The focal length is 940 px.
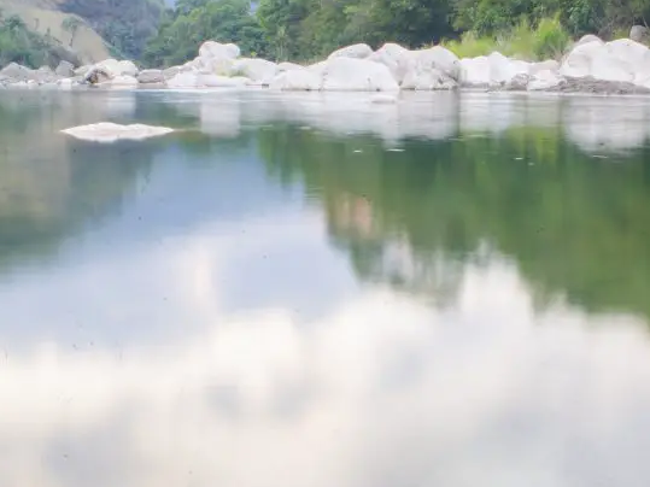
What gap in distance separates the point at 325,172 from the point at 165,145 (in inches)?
132

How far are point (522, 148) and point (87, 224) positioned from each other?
18.9 feet

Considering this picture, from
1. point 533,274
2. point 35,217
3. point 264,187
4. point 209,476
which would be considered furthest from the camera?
point 264,187

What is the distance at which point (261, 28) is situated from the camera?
6628cm

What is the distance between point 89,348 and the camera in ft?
12.0

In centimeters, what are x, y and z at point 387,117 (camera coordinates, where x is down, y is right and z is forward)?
(-218, 109, 1614)

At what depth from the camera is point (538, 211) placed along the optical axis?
6422 mm

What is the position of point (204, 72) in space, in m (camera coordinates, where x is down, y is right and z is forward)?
(-7.72, -5.43, 42.53)

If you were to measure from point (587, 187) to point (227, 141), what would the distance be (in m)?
5.62

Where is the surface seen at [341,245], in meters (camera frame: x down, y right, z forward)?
(0.01, 0.10, 5.47)

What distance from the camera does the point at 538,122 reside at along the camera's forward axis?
14.3 metres

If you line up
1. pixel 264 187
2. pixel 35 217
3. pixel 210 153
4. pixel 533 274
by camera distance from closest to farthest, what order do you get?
pixel 533 274, pixel 35 217, pixel 264 187, pixel 210 153

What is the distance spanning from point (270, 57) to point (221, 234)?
58.4 meters

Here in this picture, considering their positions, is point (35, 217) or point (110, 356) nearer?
point (110, 356)

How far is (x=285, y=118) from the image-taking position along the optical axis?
53.0 ft

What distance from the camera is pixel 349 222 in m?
6.17

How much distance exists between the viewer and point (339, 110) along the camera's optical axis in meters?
18.5

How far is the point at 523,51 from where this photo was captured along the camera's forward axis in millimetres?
33863

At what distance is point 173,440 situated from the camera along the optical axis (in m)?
2.82

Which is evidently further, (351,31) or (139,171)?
(351,31)

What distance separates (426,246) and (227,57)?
4372 cm

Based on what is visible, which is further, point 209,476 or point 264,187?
point 264,187

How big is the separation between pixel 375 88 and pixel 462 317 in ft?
83.3
